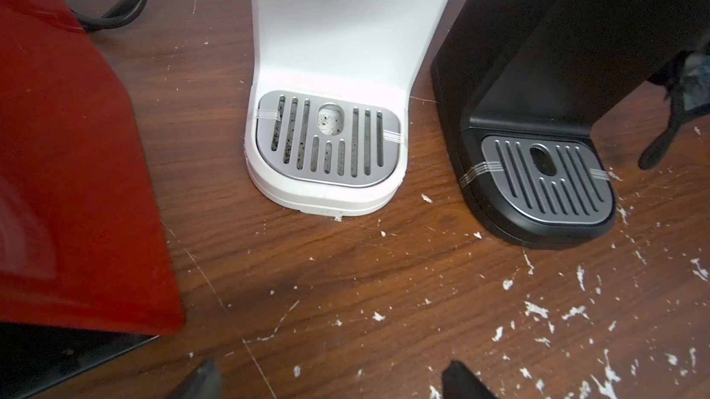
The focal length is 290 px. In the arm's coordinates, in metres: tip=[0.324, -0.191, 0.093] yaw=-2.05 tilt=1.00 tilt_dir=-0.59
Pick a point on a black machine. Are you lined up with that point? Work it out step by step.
Black machine: at (592, 0)
Spot straight below the gripper: (304, 361)
Offset right in the image ≈ 0.142 m
Offset up in the image ≈ 0.164 m
Image right, in the arm's axes = (cos(yaw), sin(yaw)) = (cos(-2.05), sin(-2.05)) = (-0.461, -0.887)
Image up, in the arm's axes = (-sin(yaw), cos(yaw)) = (0.887, -0.461)
Move = offset right · image right + offset up · image up = 0.142 · (-0.461, -0.887) + 0.164 · (0.887, -0.461) = (0.080, -0.202) m
Goal = tip + move = (0.324, -0.191) + (0.080, -0.202) = (0.404, -0.393) m
Distance to move = √(0.080² + (-0.202)²) = 0.217 m
Lined up (within 0.02 m)? 0.217 ≥ 0.02, so no
